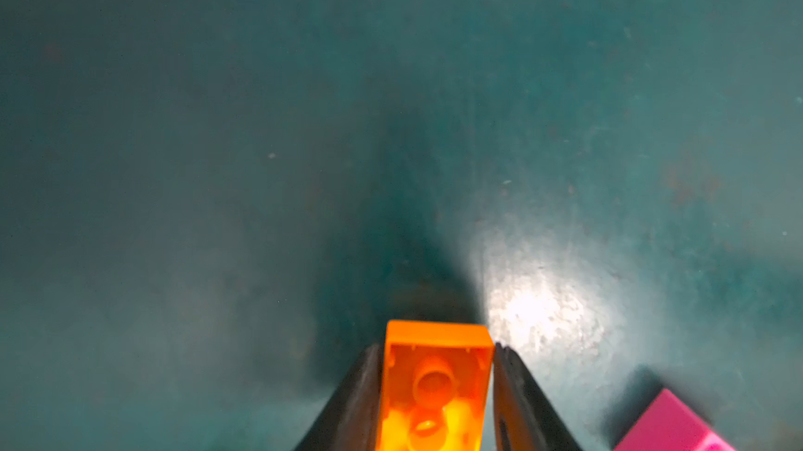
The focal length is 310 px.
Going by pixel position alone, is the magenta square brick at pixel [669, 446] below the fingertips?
Yes.
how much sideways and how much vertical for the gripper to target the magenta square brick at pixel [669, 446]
3.0 inches right, 1.1 inches down.
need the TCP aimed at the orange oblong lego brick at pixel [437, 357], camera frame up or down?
Up.
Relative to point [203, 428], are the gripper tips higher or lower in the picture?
Higher.
